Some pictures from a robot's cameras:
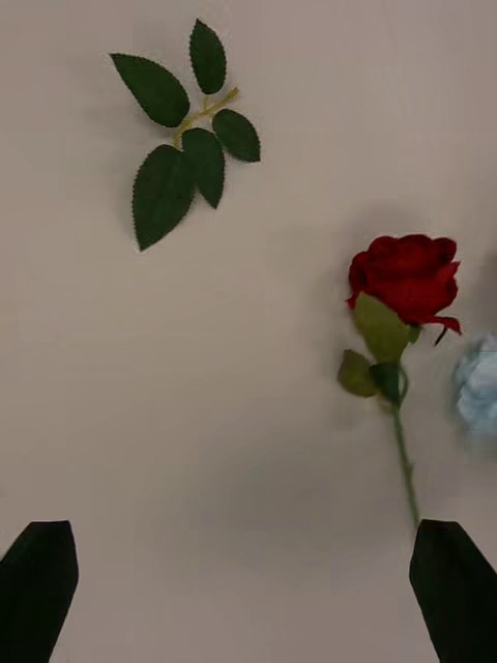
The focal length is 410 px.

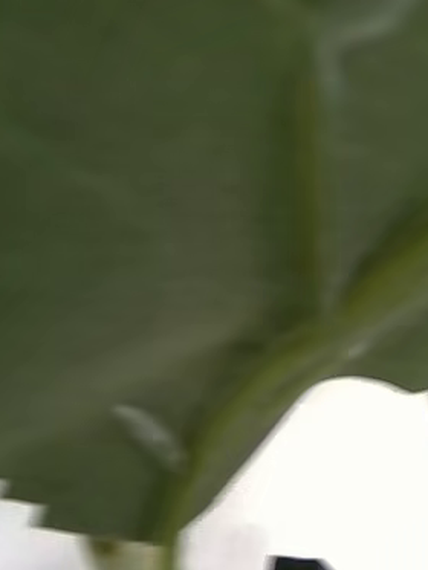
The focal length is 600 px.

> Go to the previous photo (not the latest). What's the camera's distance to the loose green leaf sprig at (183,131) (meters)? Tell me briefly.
Looks like 0.308 m.
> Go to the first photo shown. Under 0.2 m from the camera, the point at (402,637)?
No.
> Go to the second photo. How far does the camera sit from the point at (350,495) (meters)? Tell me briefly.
Looks like 0.160 m.
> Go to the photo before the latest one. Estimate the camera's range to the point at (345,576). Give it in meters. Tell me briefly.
Depth: 0.359 m.
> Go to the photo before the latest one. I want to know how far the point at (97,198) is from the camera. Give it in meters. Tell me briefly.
About 0.298 m from the camera.
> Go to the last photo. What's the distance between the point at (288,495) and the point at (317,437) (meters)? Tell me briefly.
Best guess: 0.016 m.
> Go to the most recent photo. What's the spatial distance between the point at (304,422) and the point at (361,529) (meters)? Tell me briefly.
Around 0.038 m.
